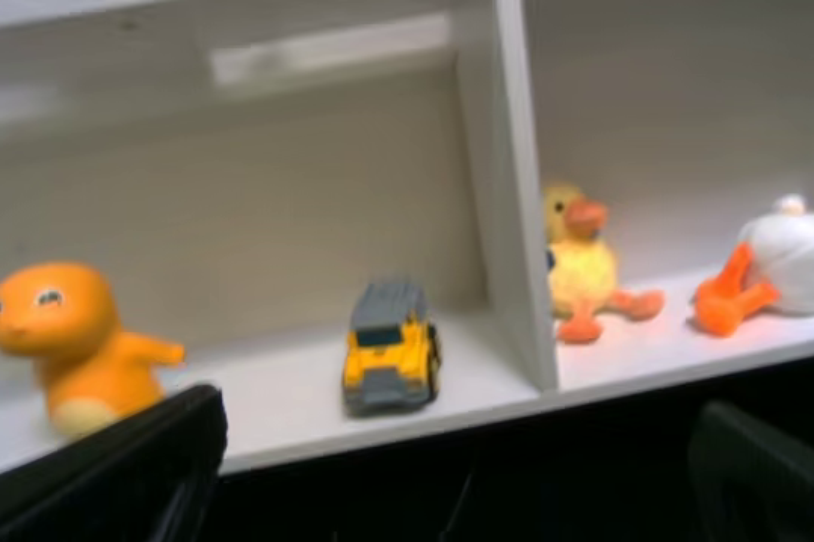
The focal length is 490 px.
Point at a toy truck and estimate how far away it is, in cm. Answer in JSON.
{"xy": [391, 367], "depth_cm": 30.9}
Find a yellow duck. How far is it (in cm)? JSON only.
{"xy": [583, 278], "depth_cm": 37.8}
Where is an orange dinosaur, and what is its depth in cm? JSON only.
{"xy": [56, 325], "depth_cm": 29.1}
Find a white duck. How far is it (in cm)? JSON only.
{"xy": [808, 263], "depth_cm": 32.8}
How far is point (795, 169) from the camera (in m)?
0.444
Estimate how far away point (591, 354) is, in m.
0.350
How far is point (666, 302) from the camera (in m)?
0.398
